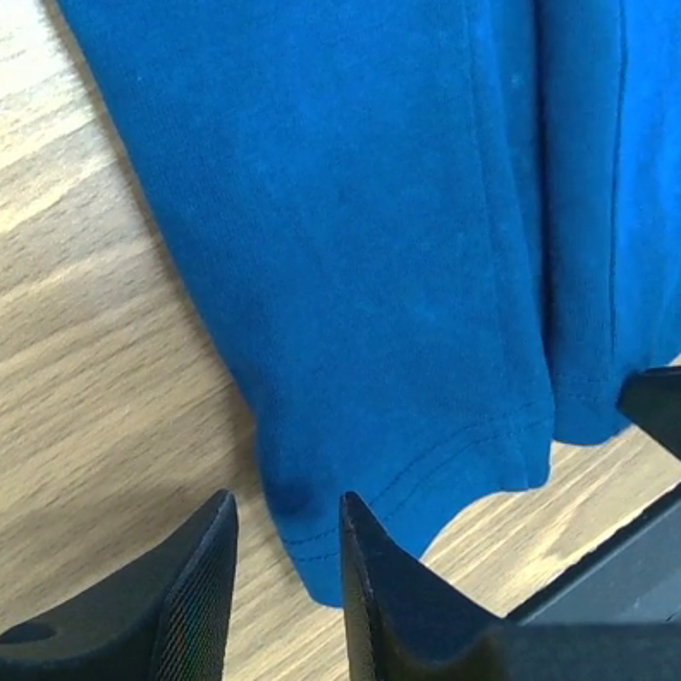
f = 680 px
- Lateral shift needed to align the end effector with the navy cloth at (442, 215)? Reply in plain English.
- With respect to the gripper tips, the lateral displacement of the navy cloth at (442, 215) is 36 millimetres to the right.
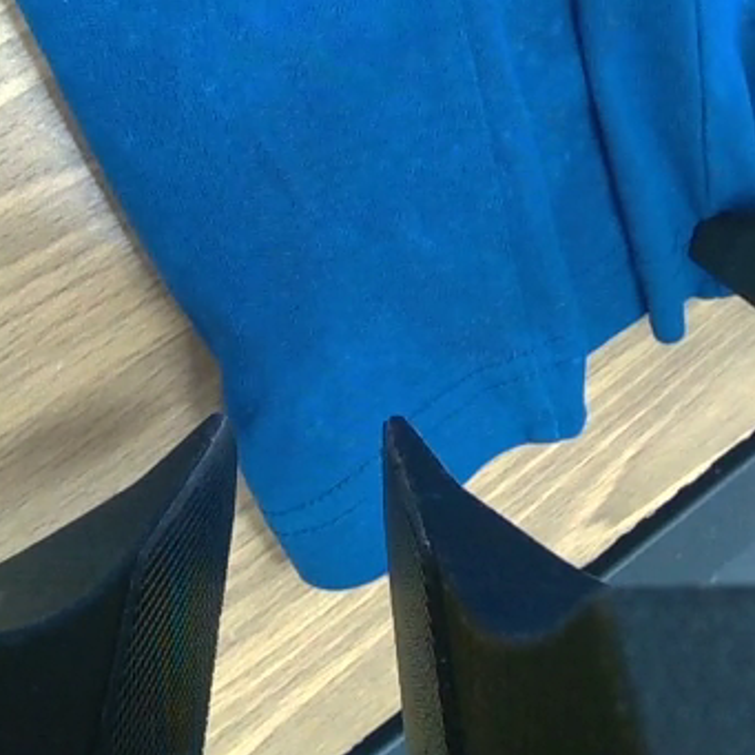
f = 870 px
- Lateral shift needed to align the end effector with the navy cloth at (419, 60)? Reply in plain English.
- With respect to the gripper tips, the lateral displacement of the navy cloth at (419, 60) is 21 millimetres to the right.
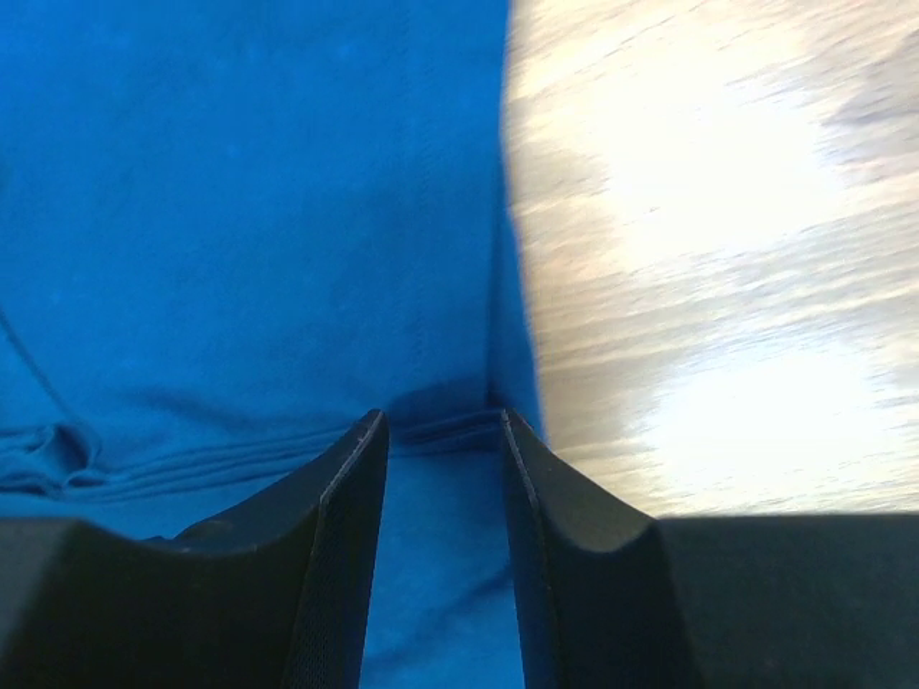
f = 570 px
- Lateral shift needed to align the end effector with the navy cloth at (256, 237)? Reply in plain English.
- With respect to the gripper tips, the lateral displacement of the navy cloth at (256, 237) is 53 millimetres to the left.
